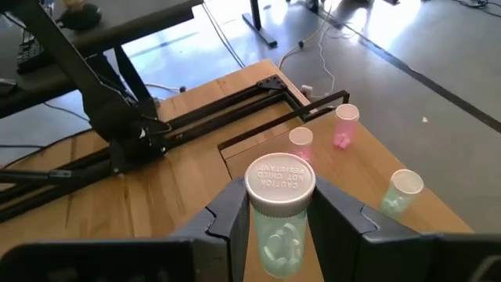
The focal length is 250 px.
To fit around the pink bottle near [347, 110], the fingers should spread 2.5 cm.
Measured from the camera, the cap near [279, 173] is 9.6 cm away.
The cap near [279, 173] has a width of 2.5 cm.
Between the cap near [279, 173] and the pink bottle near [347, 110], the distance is 23.4 cm.
